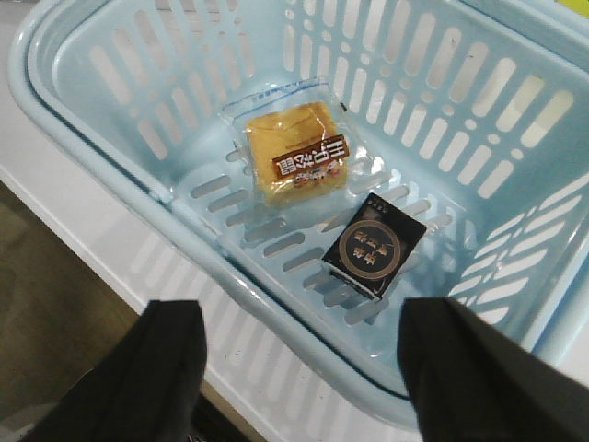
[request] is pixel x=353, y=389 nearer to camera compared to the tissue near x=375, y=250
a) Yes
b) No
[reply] a
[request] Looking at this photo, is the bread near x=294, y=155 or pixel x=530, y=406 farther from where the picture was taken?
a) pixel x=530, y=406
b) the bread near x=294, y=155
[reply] b
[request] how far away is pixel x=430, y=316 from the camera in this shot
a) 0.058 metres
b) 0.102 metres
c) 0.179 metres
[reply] b
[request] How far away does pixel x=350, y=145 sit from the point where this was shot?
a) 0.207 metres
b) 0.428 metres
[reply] b
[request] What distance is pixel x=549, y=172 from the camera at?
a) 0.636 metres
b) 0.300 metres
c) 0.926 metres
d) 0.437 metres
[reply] b
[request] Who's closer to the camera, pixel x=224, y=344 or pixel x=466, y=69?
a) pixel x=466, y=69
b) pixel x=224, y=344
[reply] a
